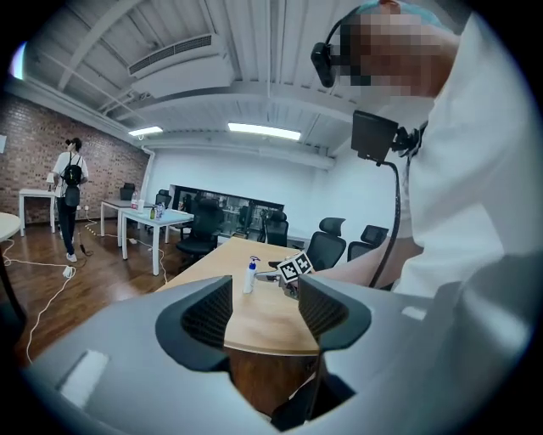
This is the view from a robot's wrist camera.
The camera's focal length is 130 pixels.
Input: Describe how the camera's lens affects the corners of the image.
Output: Dark, rounded fisheye vignetting
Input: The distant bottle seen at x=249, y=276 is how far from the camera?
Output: approx. 0.5 m
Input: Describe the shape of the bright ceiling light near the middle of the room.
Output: It is a long, narrow rectangle.
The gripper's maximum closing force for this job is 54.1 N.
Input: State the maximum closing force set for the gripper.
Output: The maximum closing force is 54.1 N.
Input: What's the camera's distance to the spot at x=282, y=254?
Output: approx. 1.1 m
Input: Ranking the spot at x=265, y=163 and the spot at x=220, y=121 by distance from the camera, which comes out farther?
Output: the spot at x=265, y=163
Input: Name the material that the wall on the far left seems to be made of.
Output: Reddish-brown brick
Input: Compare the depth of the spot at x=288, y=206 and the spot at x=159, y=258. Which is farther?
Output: the spot at x=288, y=206
